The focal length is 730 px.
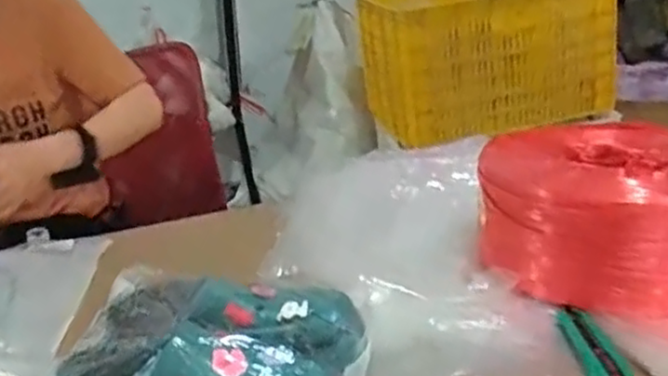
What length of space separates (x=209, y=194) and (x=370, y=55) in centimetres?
63.6

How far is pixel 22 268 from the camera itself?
3.018 feet

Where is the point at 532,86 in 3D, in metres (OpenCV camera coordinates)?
(0.500, -0.257, 1.829)

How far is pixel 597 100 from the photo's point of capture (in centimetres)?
184.3

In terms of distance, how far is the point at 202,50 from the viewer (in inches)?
96.53

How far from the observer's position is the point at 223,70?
223.3 cm

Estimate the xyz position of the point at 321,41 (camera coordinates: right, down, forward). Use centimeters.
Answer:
(-3.7, -42.5, 210.3)

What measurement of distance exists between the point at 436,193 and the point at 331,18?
4.270 ft

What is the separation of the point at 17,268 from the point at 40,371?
0.924 feet

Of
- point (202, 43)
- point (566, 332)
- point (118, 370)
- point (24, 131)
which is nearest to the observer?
point (118, 370)

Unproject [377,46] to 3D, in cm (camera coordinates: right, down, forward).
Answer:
(11.1, -36.4, 186.1)

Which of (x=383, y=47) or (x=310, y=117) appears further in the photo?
(x=310, y=117)

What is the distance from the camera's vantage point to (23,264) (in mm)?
924

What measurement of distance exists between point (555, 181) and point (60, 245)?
0.645m

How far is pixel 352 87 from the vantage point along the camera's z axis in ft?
7.256

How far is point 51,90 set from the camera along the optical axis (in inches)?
41.20

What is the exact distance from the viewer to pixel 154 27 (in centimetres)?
236.7

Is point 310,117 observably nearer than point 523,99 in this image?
No

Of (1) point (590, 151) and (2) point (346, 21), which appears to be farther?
(2) point (346, 21)

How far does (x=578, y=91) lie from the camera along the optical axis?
72.18 inches

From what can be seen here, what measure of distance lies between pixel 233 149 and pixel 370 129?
0.452 metres

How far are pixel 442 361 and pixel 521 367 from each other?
7.1 cm

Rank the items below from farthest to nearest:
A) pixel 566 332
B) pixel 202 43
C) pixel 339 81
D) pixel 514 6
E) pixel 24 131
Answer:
pixel 202 43 → pixel 339 81 → pixel 514 6 → pixel 24 131 → pixel 566 332
